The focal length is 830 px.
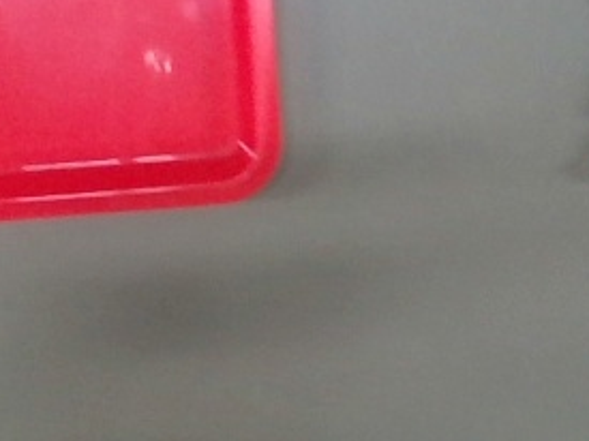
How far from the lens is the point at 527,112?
529mm

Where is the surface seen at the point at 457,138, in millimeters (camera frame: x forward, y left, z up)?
(528, -102, 53)

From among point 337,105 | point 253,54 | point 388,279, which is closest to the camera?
point 253,54

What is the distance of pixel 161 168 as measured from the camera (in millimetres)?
507

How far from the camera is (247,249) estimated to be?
1.752 ft

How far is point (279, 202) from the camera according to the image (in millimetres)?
528

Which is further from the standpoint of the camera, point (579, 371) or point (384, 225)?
point (579, 371)

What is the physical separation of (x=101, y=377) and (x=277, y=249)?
14.4 centimetres

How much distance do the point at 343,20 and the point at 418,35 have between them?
0.156 ft

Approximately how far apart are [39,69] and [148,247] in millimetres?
130

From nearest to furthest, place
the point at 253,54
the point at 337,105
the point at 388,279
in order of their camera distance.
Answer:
the point at 253,54, the point at 337,105, the point at 388,279

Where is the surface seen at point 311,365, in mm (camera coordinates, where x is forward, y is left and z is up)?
(559, -11, -95)

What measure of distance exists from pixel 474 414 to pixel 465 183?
0.162 m

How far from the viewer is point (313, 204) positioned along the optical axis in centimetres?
53.0

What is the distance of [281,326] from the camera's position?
1.805ft

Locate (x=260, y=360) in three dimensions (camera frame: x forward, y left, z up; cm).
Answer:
(55.5, 2.3, -9.2)

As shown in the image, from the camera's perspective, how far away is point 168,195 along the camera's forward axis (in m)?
0.489

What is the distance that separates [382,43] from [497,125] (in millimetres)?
91

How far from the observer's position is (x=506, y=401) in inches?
22.82

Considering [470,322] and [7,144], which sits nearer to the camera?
[7,144]

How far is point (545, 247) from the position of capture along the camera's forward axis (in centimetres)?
55.3

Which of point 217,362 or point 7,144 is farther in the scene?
point 217,362

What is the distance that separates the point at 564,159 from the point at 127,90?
0.280 meters
